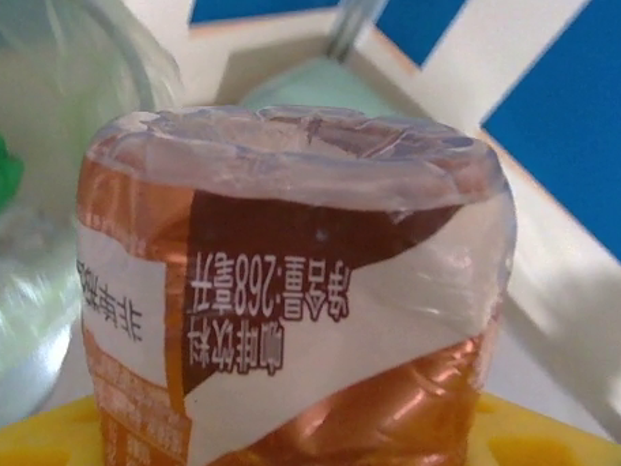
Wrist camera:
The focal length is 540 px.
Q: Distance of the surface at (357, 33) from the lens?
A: Approx. 773 mm
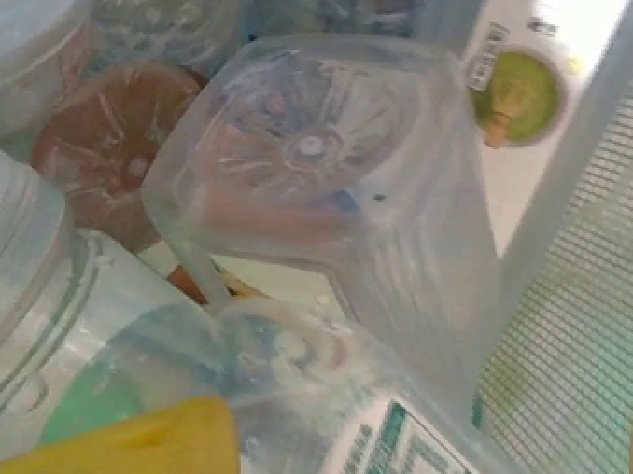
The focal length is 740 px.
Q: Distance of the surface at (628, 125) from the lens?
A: Approx. 257 mm
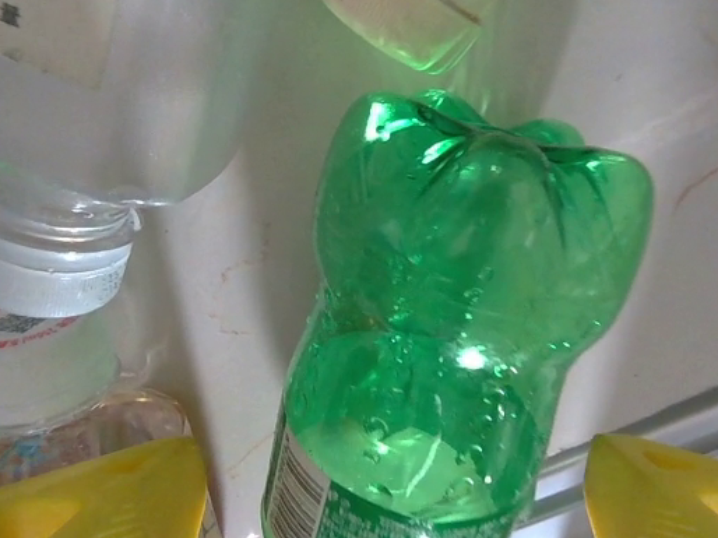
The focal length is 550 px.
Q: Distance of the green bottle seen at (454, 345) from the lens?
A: Approx. 92 mm
